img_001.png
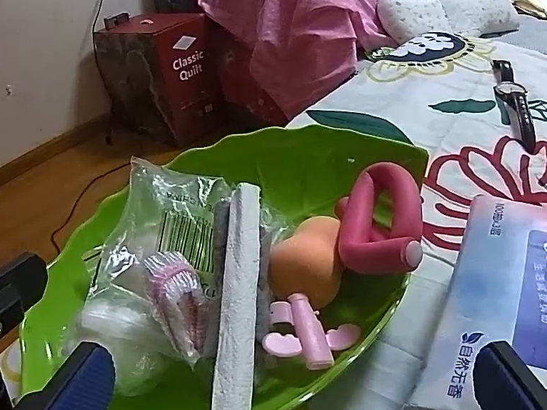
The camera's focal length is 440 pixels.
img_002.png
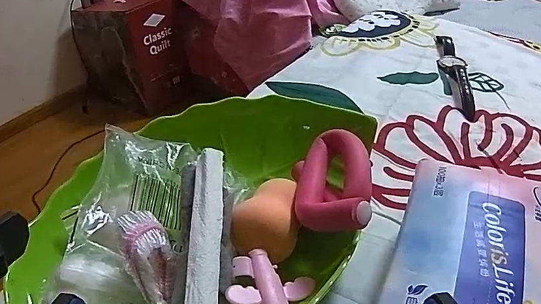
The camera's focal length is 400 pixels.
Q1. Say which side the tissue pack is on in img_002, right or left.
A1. right

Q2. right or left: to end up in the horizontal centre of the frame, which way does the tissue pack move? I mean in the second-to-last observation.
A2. left

